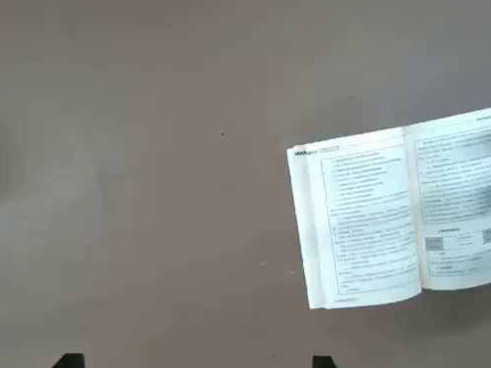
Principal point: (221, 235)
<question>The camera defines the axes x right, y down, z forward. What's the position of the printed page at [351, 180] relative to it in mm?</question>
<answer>[173, -73, 513]</answer>
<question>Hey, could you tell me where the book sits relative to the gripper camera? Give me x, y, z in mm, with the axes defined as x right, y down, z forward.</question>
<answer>[254, -34, 528]</answer>
